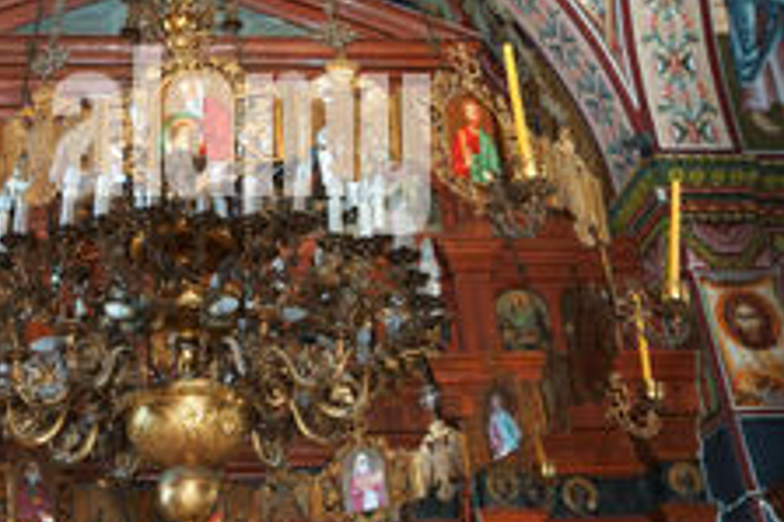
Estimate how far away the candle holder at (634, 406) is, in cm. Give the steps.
Edges: (638, 380), (638, 438)
Actual span ≈ 21.6 cm
Span in pixels = 438 - 380 = 58 px
Focal length ≈ 1120 px
Depth = focal length * actual span / span in pixels = 1120 * 21.6 / 58 = 417.1 cm
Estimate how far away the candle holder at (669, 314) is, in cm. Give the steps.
Edges: (662, 287), (662, 348)
Actual span ≈ 20.6 cm
Span in pixels = 348 - 287 = 61 px
Depth = focal length * actual span / span in pixels = 1120 * 20.6 / 61 = 378.2 cm
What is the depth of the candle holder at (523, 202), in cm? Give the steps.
Edges: (486, 206), (551, 206)
Actual span ≈ 21.9 cm
Span in pixels = 551 - 486 = 65 px
Depth = focal length * actual span / span in pixels = 1120 * 21.9 / 65 = 377.4 cm
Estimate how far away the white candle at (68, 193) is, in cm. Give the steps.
Edges: (73, 168), (65, 225)
Actual span ≈ 21.0 cm
Span in pixels = sqrt((73 - 65)^2 + (225 - 168)^2) = 58 px
Depth = focal length * actual span / span in pixels = 1120 * 21.0 / 58 = 405.5 cm
